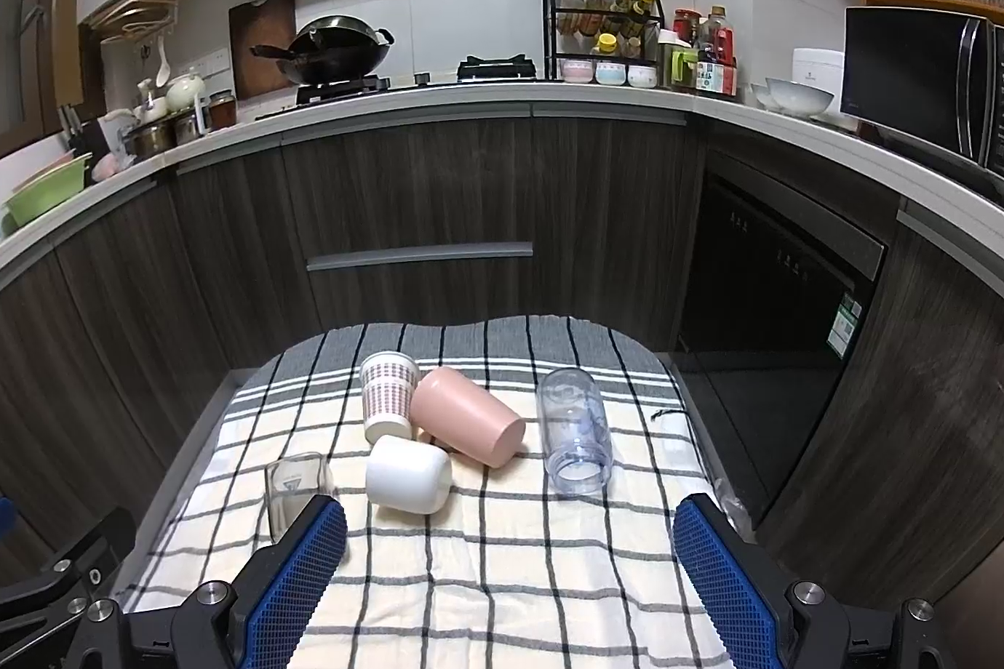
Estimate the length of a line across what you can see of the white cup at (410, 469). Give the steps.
Physical size ≈ 6.4 cm
Endpoints: (401, 510), (417, 441)
Size in the image = √((417 − 401)² + (510 − 441)²) = 71 px
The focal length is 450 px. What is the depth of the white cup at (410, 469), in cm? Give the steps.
Depth = focal length × physical size / size in the image = 450 × 6.4 / 71 = 40.6 cm
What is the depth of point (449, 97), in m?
0.81
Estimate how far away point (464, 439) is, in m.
0.44
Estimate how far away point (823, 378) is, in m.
0.55
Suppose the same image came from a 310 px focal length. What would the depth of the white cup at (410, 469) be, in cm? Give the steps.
Depth = focal length × physical size / size in the image = 310 × 6.4 / 71 = 27.9 cm
